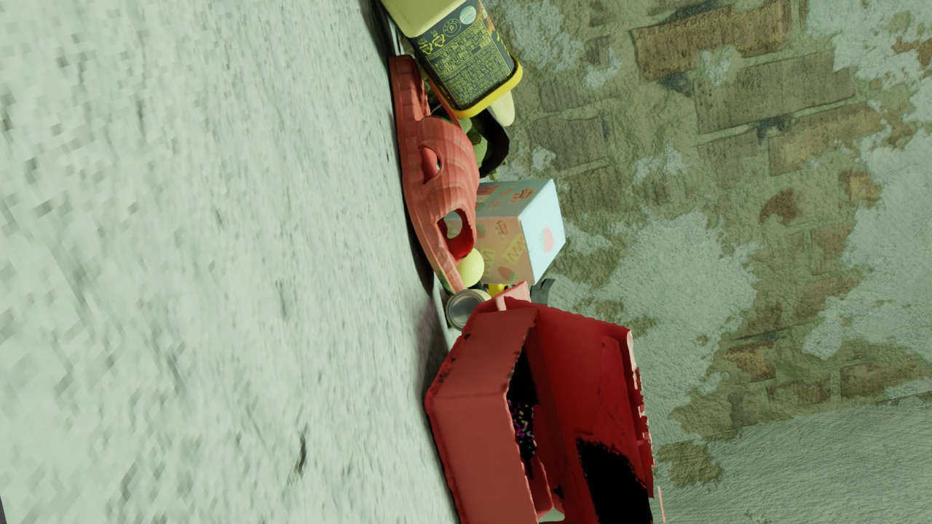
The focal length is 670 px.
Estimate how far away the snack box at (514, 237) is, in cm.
69.4
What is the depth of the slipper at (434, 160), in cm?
57.5
